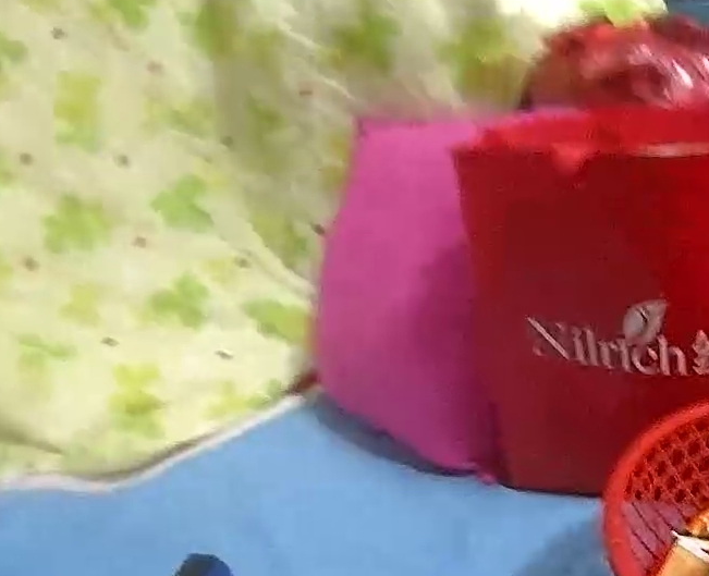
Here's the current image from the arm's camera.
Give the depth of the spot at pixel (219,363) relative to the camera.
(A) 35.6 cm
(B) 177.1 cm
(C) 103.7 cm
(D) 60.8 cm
C
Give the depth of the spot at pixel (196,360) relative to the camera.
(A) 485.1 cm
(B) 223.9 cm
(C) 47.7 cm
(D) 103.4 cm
D
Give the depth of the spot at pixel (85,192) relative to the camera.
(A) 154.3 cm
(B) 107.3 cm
B
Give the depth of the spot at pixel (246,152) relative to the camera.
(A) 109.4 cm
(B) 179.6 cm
A
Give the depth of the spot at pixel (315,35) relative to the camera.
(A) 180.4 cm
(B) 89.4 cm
B
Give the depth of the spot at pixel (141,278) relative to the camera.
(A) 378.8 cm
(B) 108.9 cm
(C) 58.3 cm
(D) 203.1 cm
B
